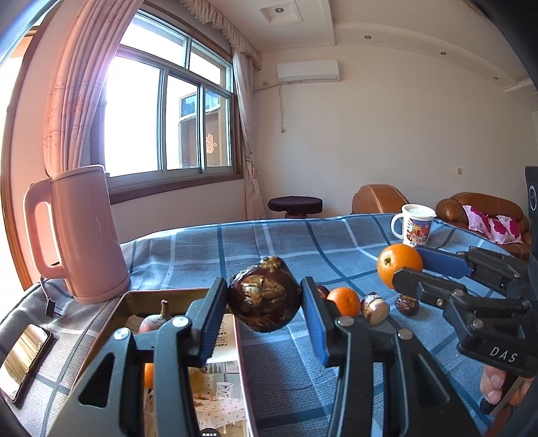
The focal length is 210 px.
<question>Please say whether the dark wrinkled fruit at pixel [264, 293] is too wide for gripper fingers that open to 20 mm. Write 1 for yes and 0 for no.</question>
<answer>1</answer>
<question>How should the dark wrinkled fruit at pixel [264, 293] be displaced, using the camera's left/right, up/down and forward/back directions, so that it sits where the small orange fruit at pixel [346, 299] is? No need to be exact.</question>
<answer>Right 99 mm, then down 50 mm, then forward 118 mm</answer>
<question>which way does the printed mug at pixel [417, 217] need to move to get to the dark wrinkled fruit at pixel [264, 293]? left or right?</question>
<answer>Left</answer>
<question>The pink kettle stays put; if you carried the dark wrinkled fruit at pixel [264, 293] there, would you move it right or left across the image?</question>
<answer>Left</answer>
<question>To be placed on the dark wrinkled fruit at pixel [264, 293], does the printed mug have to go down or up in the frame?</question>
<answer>Down</answer>
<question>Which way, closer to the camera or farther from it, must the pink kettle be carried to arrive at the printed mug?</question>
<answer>Farther</answer>
